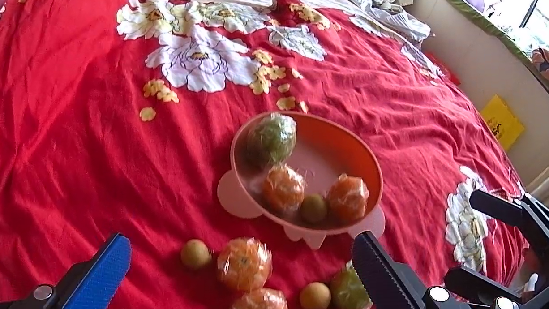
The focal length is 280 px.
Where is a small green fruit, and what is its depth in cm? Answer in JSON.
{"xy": [314, 208], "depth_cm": 23.4}
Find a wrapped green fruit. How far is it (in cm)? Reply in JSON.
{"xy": [270, 140], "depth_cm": 24.7}
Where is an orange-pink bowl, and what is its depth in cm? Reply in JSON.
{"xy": [357, 148], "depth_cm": 28.5}
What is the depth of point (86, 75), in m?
0.298
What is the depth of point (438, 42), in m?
1.362
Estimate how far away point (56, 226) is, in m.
0.188
